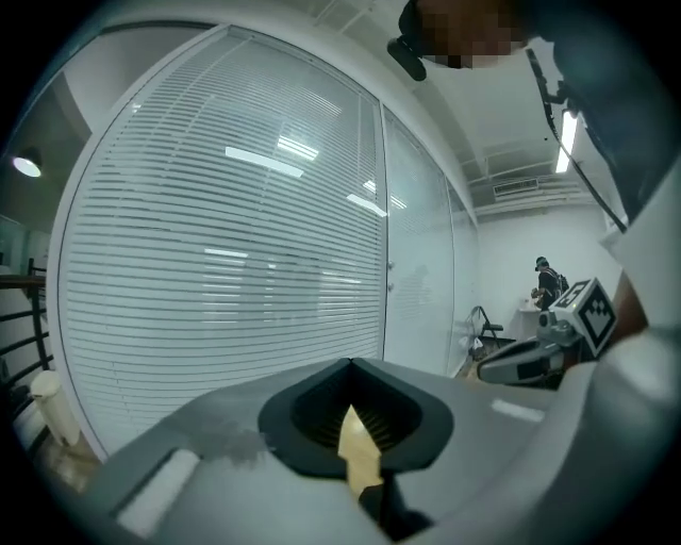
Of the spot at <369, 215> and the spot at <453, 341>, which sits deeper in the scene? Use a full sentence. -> Comparing the spot at <453, 341> and the spot at <369, 215>, the more distant object is the spot at <453, 341>.
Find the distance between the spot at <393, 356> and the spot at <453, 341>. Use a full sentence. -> The estimated distance from the spot at <453, 341> to the spot at <393, 356> is 1.178 metres.
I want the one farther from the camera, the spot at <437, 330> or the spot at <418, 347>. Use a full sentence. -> As for the spot at <437, 330> and the spot at <418, 347>, the farther away is the spot at <437, 330>.
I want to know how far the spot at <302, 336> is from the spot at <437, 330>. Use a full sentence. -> Going straight from the spot at <302, 336> to the spot at <437, 330> covers 1.140 metres.
